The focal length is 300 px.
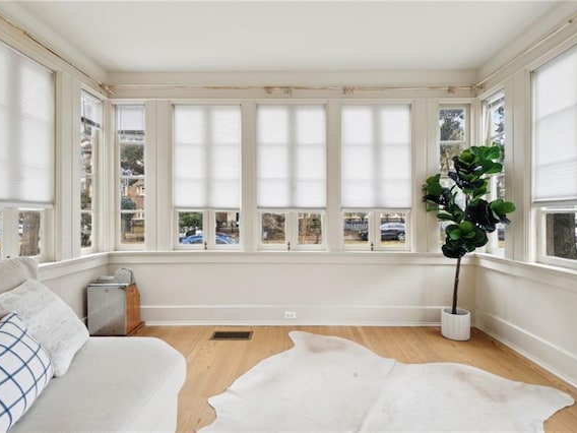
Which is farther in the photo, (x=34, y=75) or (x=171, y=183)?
(x=171, y=183)

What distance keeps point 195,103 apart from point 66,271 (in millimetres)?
2249

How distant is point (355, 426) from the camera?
1817 millimetres

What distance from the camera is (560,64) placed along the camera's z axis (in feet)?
8.04

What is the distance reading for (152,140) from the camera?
359 cm

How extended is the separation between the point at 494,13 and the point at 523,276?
7.66ft

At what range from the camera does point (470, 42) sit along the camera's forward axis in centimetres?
288

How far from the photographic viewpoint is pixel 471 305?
3.50 meters

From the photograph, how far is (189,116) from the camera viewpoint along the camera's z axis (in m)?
3.63

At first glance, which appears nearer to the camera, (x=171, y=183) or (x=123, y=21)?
(x=123, y=21)

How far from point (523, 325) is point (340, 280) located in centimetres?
180

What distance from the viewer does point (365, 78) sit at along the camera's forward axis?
11.5 ft

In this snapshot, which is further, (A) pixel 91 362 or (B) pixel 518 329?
(B) pixel 518 329

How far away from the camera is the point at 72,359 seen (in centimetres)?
160

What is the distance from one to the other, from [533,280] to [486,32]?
7.58ft

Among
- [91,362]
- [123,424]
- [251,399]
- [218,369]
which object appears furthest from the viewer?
[218,369]

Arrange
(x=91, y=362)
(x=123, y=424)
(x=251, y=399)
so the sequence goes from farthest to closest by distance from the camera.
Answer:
1. (x=251, y=399)
2. (x=91, y=362)
3. (x=123, y=424)

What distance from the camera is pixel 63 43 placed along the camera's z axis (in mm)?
2930

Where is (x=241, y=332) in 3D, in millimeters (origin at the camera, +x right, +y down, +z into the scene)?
(-515, 1278, 3303)

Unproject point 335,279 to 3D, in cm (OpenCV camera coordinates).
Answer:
(56, 74, 352)

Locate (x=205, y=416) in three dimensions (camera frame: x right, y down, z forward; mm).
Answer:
(-535, 1295, 1956)

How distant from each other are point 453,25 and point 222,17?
2.02m

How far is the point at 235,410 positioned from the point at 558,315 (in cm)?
267
